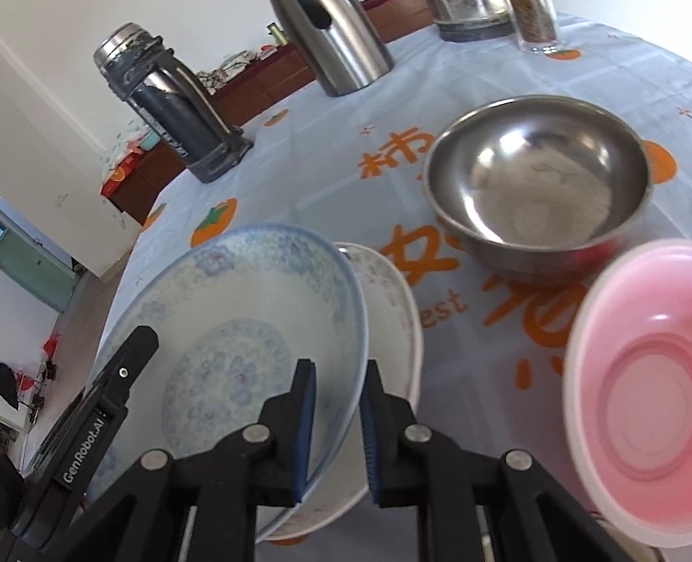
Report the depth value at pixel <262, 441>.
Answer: It's about 7.3 cm away.
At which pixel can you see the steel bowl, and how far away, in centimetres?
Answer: <538, 186>, 16.2 cm
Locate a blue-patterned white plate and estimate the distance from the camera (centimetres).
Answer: <245, 344>, 17.5 cm
